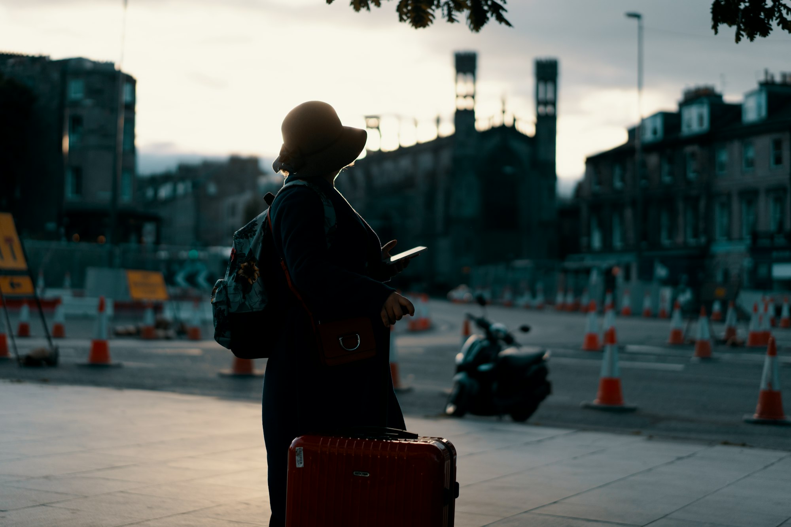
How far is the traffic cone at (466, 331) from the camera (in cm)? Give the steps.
Edge pixels: (465, 317), (465, 342)
Physical size ≈ 32.2 cm
Size in the image = 342 − 317 = 25 px
Focal length ≈ 920 px
Distance from the camera = focal length × physical size ÷ size in the image = 920 × 32.2 ÷ 25 = 1185.0 cm
